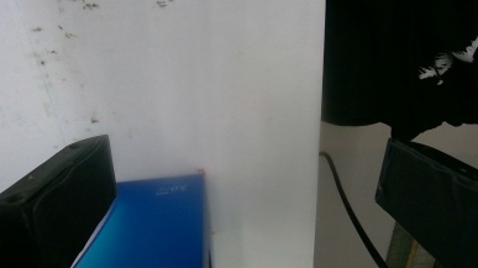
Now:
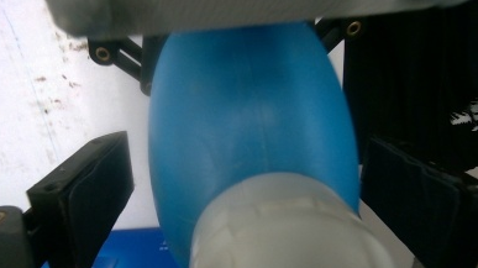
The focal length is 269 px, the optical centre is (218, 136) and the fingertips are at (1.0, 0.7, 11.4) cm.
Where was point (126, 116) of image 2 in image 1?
[122, 68]
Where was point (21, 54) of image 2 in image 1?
[17, 4]
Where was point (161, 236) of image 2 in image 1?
[160, 184]
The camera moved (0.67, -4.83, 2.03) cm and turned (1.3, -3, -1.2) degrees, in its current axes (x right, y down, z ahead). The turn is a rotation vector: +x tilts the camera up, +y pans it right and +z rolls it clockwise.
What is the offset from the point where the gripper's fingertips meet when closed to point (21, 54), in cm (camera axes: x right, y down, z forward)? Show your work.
In image 1: (17, 4)
Lens distortion: small
Without the rotation = (17, 4) rotated by (-1.3, 3, 1.2) degrees = (43, 12)
Shift in y = 12 - 54 = -42 px
Pixels from centre = 12 - 136 = -124 px
Depth = (focal length * move down - pixels from centre * move ahead) / shift = (269 * (-4.83) - (-124) * 2.03) / (-42) = (-1299.27 - (-251.72)) / (-42) = -1047.55 / (-42) = 24.9 cm
Right of the camera ≈ -18.5 cm
Down from the camera ≈ -7.6 cm
Offset = (right, down, depth) - fingertips = (-18.5, -7.6, 24.9) - (1.0, 0.7, 11.4) = (-19.5, -8.3, 13.5) cm
Between the fingers? no
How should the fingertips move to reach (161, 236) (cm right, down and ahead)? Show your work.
In image 1: (160, 184)
Lens distortion: small
Without the rotation = (160, 184) rotated by (-1.3, 3, 1.2) degrees = (173, 189)
Shift in y = 189 - 236 = -47 px
Pixels from centre = 189 - 136 = 53 px
Depth = (focal length * move down - pixels from centre * move ahead) / shift = (269 * (-4.83) - 53 * 2.03) / (-47) = (-1299.27 - 107.59) / (-47) = -1406.86 / (-47) = 29.9 cm
Right of the camera ≈ -6.5 cm
Down from the camera ≈ 11.3 cm
Offset = (right, down, depth) - fingertips = (-6.5, 11.3, 29.9) - (1.0, 0.7, 11.4) = (-7.5, 10.6, 18.5) cm
Between the fingers? no
